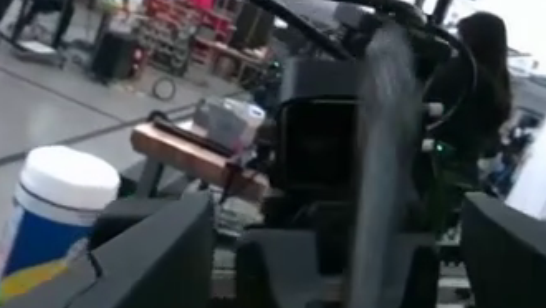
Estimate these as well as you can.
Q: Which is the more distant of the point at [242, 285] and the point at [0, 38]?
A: the point at [0, 38]
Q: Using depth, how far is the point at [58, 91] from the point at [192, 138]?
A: approx. 331 centimeters
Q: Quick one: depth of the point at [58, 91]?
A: approx. 487 centimeters
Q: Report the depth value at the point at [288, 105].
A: approx. 21 centimeters
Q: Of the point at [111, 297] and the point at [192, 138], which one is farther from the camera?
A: the point at [192, 138]
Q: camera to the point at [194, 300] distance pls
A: approx. 9 centimeters
